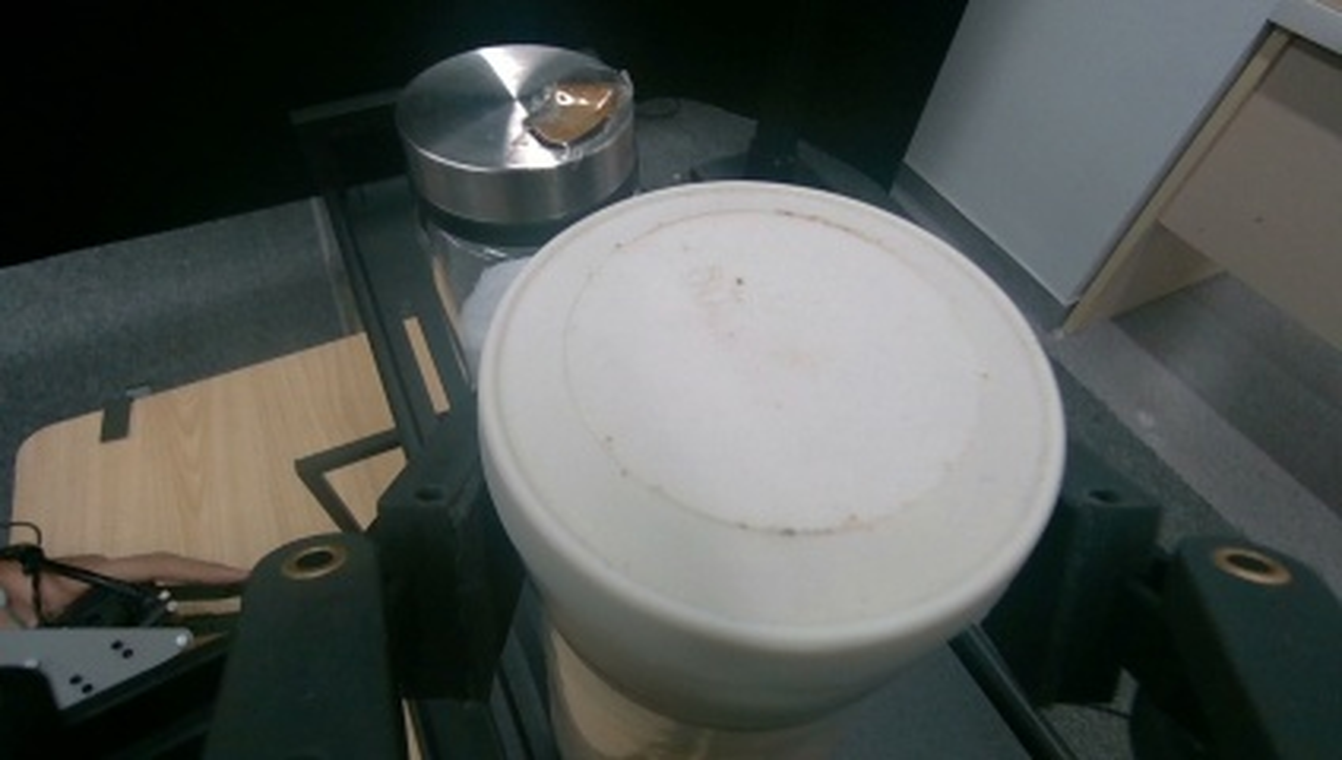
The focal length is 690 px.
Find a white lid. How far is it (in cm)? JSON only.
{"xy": [770, 413], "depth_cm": 6.6}
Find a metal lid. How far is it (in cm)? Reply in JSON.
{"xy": [495, 175], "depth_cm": 16.4}
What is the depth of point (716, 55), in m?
1.68
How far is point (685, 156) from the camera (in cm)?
187.4
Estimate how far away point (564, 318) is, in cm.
7.3
